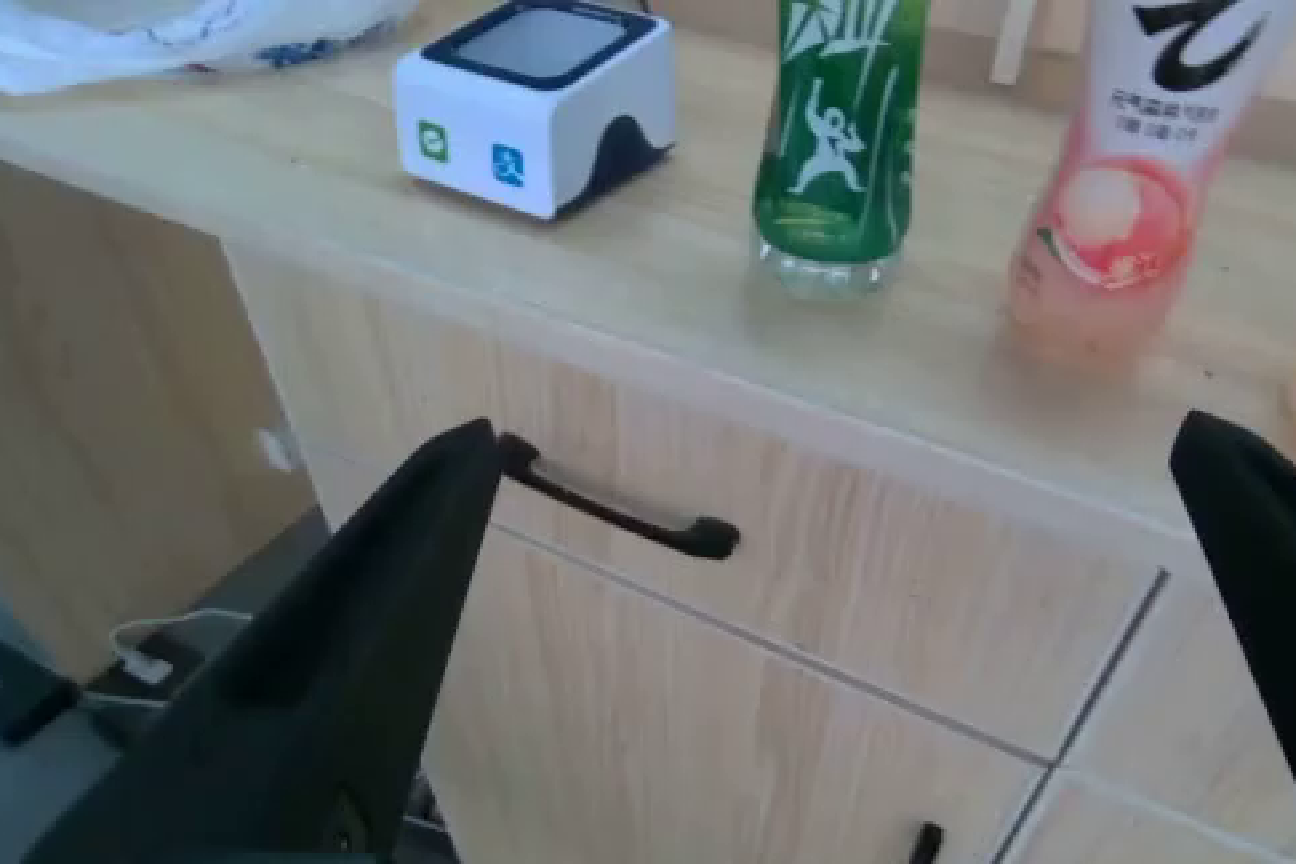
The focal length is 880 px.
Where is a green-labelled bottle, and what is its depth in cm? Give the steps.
Location: (830, 198)
Endpoints: (766, 140), (910, 152)
Apparent span = √((910 - 766)² + (152 - 140)²) = 144 px
Real span ≈ 5.8 cm
Depth = focal length · real span / apparent span = 880 · 5.8 / 144 = 35.4 cm
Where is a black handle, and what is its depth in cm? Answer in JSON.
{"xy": [708, 542], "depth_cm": 40.0}
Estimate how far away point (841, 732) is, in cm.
48.0
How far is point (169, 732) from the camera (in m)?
0.072
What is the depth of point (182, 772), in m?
0.068
